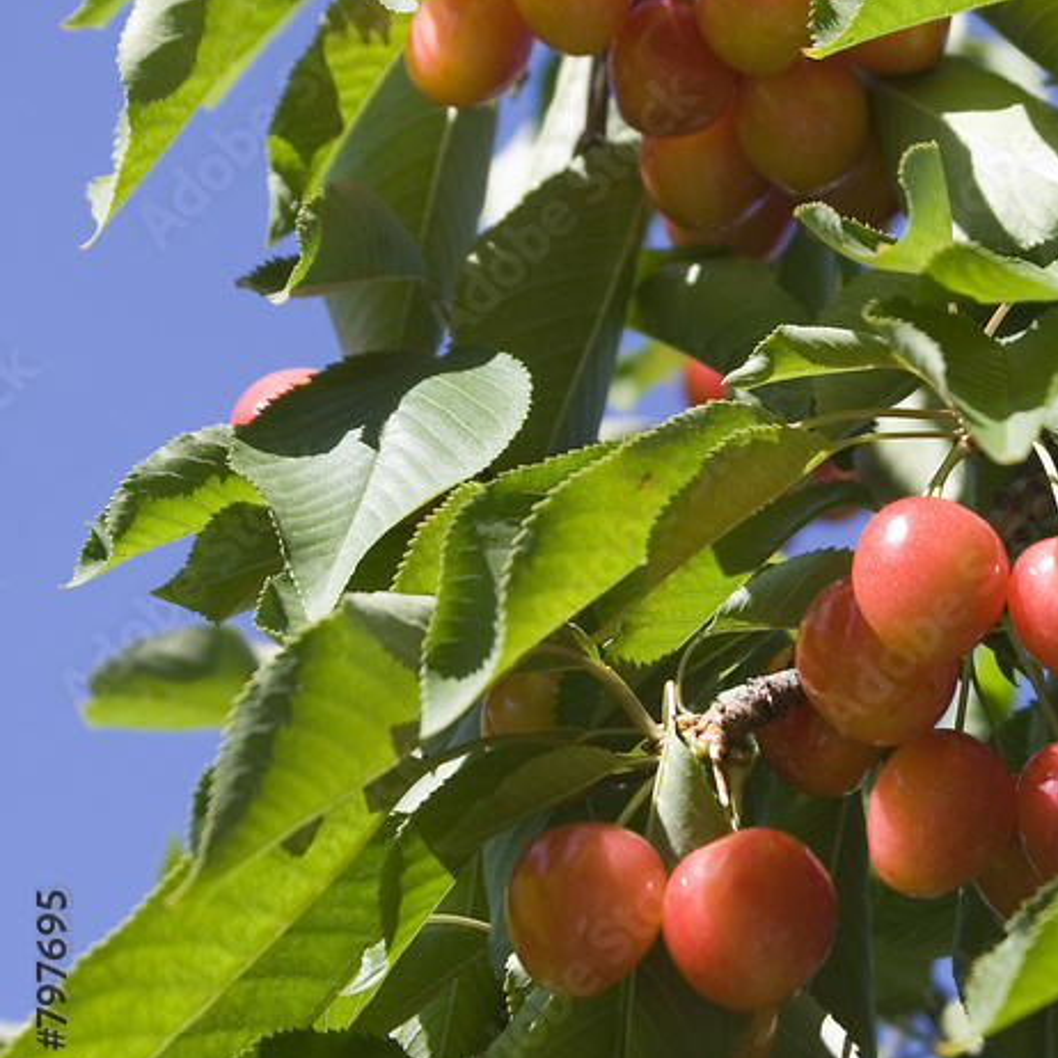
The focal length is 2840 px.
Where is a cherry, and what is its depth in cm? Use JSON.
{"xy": [749, 917], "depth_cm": 33.0}
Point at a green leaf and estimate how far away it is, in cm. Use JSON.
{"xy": [374, 452], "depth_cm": 37.3}
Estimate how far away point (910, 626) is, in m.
0.33
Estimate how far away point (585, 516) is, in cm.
32.8
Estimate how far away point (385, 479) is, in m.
0.37
